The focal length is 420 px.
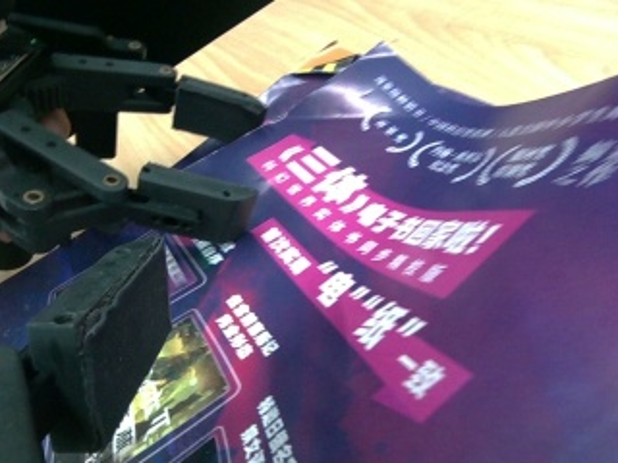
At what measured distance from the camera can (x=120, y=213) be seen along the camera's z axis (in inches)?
5.31

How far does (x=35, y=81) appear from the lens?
0.510 ft

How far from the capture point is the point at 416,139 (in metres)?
0.17

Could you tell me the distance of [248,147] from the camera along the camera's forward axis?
184 mm

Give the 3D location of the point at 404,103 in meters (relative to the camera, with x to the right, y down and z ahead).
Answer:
(0.040, -0.053, 0.176)

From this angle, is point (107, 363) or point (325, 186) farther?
point (325, 186)

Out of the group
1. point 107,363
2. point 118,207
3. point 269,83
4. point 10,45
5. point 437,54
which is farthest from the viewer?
point 269,83

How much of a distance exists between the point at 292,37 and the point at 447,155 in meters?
0.20

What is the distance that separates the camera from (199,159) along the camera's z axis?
0.673 ft

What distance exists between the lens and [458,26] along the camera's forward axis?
0.25 meters

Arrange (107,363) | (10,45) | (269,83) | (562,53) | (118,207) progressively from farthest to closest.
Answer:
1. (269,83)
2. (562,53)
3. (10,45)
4. (118,207)
5. (107,363)

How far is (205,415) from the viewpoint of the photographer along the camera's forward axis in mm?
125

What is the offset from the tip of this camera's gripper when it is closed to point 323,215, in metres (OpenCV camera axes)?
(0.000, -0.012, 0.042)

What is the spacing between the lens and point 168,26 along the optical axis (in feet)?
3.95

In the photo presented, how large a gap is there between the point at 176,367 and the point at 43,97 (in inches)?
4.59

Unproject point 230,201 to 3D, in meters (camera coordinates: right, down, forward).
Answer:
(-0.026, -0.010, 0.137)

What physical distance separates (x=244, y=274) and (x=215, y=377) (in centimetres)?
3.6

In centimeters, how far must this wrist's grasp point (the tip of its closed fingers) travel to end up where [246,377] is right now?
4.7

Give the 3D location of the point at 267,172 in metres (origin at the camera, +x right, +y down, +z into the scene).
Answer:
(-0.017, -0.024, 0.173)

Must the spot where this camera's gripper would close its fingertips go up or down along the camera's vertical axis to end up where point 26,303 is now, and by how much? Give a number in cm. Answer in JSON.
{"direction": "down", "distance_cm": 2.5}

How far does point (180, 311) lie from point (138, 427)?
0.04m

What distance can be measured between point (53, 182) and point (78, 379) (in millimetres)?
94

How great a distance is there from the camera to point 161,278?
8.7 centimetres

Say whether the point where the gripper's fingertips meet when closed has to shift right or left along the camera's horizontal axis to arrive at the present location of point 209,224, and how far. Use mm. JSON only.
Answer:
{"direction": "left", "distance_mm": 39}

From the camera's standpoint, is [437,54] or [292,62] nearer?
[437,54]

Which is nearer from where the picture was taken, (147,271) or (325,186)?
(147,271)

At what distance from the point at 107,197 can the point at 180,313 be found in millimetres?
47
